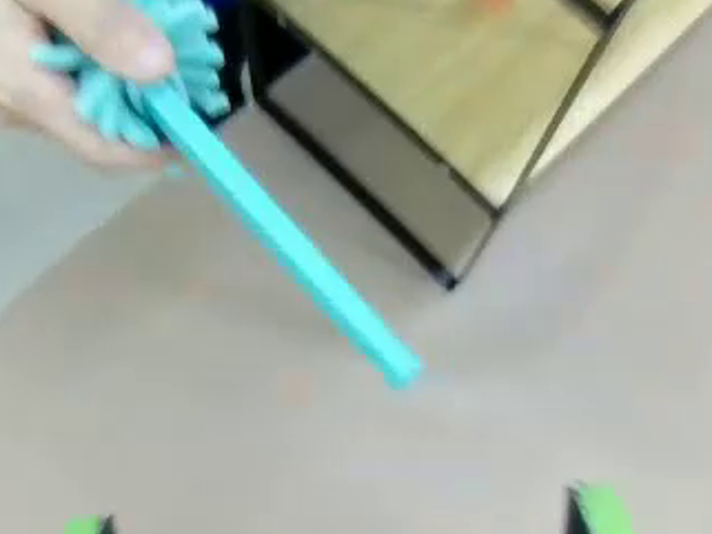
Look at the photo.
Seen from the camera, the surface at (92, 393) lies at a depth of 20.8 in.
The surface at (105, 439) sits 20.5 in from the camera.
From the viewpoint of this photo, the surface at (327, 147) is 23.1 in away.
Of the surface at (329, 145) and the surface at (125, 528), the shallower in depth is the surface at (125, 528).
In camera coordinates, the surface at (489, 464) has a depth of 20.8 in.
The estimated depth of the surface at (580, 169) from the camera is 23.2 in.
